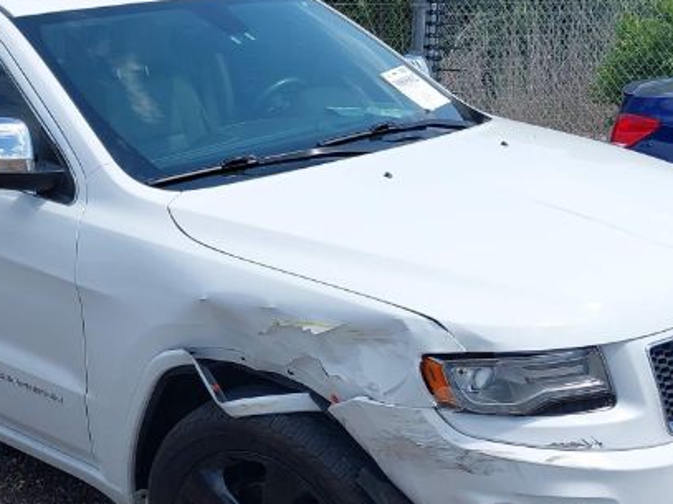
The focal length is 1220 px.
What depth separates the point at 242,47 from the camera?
428 centimetres

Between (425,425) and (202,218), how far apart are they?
91 centimetres

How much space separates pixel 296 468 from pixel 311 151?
1.17 metres

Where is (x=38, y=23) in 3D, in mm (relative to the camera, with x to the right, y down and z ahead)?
(-962, -735, 3965)

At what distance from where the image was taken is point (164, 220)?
3.42 metres

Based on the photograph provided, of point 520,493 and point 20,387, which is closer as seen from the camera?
point 520,493

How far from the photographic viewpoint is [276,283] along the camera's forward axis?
3124 mm

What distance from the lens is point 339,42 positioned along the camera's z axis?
464 centimetres

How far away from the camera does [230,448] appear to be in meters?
3.25

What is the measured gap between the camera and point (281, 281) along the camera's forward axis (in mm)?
3119

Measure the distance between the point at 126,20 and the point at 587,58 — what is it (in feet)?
27.2

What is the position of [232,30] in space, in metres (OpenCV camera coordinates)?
(-0.37, -0.77, 4.33)

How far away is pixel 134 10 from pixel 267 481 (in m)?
1.80

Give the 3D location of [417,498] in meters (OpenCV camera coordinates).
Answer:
(0.20, 0.60, 2.97)

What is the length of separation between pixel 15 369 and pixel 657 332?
6.53 ft

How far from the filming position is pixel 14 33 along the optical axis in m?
3.89

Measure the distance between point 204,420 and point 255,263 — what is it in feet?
1.54

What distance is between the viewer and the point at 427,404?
2.90m

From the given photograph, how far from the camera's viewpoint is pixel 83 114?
370cm
